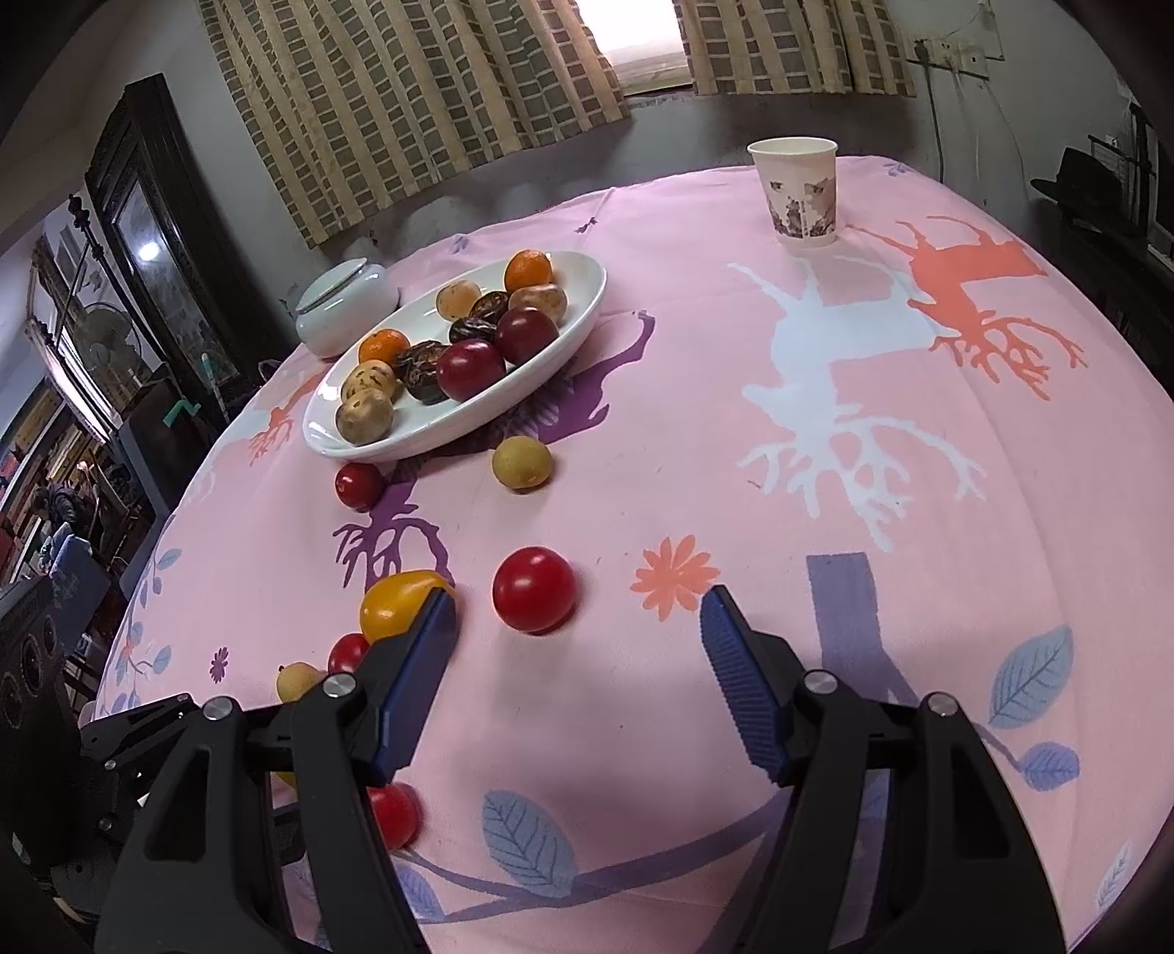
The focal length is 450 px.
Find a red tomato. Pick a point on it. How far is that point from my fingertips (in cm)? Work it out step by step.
Where the fingertips would meet: at (585, 603), depth ≈ 12.9 cm
Red tomato: at (536, 591), depth ≈ 15.5 cm
Ahead = object depth − fingertip depth = 15.5 − 12.9 = 2.6 cm
Right of the fingertips ≈ -1.7 cm
Down from the fingertips ≈ 0.3 cm
Total distance = √(ahead² + right² + down²) = √(2.6² + (-1.7)² + 0.3²) = 3.1 cm
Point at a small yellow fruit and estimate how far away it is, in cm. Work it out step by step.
Position in the image: (523, 461)
Edge pixels: (491, 463), (552, 463)
Apparent span = 552 − 491 = 61 px
Actual span ≈ 2.9 cm
Distance from the camera = focal length × actual span / apparent span = 450 × 2.9 / 61 = 21.4 cm
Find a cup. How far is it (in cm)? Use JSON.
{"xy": [797, 166], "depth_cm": 23.6}
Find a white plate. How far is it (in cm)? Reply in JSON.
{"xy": [422, 428], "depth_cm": 22.0}
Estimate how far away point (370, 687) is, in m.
0.07
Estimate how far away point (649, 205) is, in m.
0.43
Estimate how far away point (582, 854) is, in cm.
10.5
